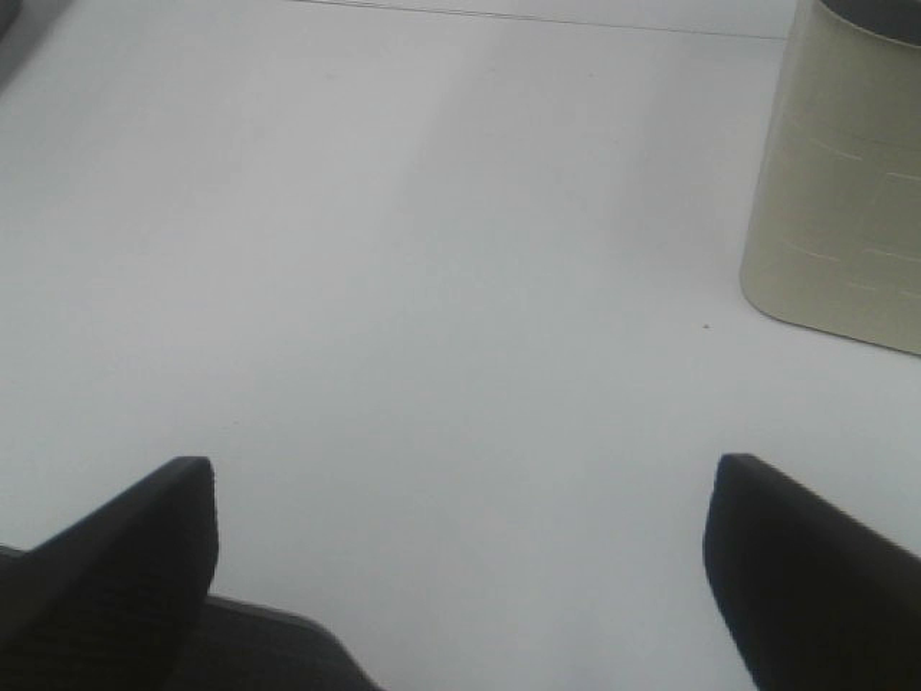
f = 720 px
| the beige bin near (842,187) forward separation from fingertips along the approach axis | 26 cm. |
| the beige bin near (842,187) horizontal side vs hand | Right. |
